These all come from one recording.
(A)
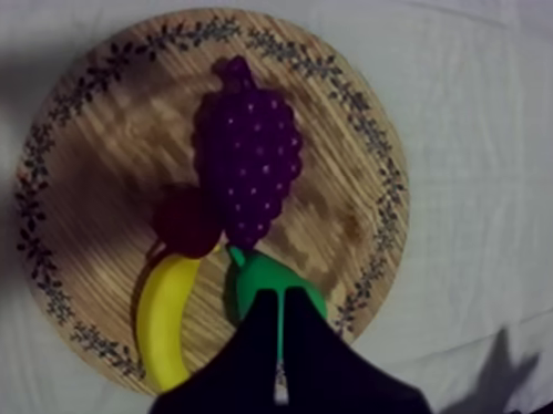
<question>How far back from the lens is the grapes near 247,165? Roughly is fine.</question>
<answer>Around 29cm.</answer>
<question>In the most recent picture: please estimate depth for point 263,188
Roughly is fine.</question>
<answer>Somewhere near 30cm.</answer>
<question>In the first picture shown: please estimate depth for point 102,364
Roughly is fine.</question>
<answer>I'd estimate 31cm.</answer>
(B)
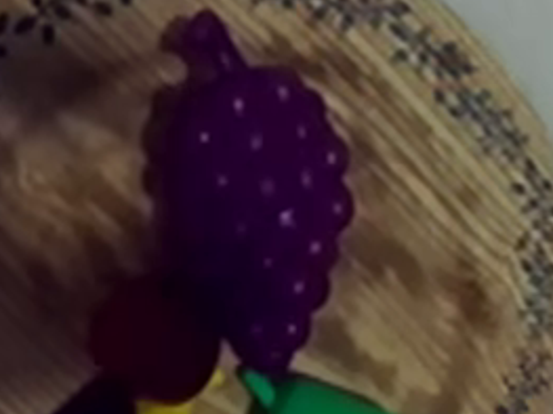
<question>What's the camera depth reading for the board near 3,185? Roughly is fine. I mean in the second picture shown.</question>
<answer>The board near 3,185 sits about 32cm away.</answer>
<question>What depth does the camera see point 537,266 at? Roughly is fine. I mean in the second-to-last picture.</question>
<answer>Somewhere near 45cm.</answer>
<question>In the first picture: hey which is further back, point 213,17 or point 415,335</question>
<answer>Point 415,335 is deeper.</answer>
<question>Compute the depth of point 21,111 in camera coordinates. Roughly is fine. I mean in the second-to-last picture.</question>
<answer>Point 21,111 sits about 28cm away.</answer>
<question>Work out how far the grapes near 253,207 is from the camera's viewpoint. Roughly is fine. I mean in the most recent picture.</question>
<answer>The grapes near 253,207 sits about 29cm away.</answer>
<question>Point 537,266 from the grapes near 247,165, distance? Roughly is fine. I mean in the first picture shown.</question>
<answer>approx 39cm</answer>
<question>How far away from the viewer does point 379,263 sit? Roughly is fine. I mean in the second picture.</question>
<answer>I'd estimate 35cm.</answer>
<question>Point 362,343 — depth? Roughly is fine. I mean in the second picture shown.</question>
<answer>Somewhere near 35cm.</answer>
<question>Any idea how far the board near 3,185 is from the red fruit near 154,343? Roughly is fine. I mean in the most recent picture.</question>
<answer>I get 9cm.</answer>
